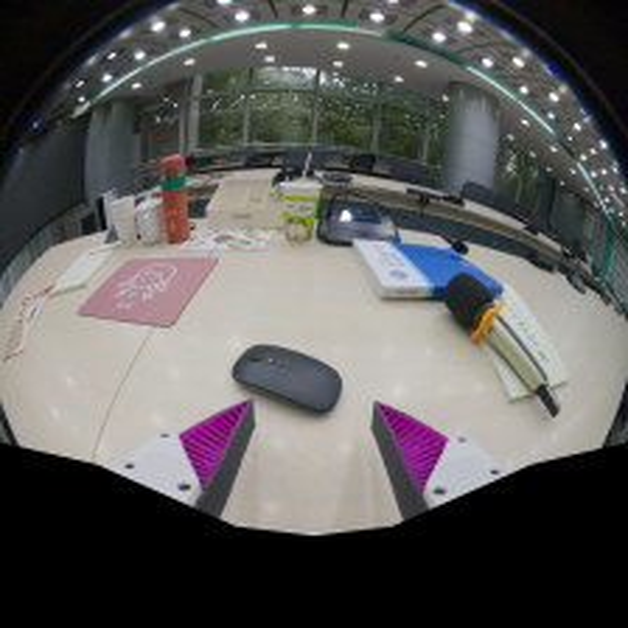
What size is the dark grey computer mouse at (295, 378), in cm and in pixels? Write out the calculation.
Physical size ~ 10.4 cm
Edges: (240, 356), (337, 395)
Size in pixels = sqrt((337 - 240)**2 + (395 - 356)**2) = 105 px
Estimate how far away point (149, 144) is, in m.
3.461
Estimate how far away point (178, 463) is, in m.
0.073
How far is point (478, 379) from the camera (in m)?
0.255
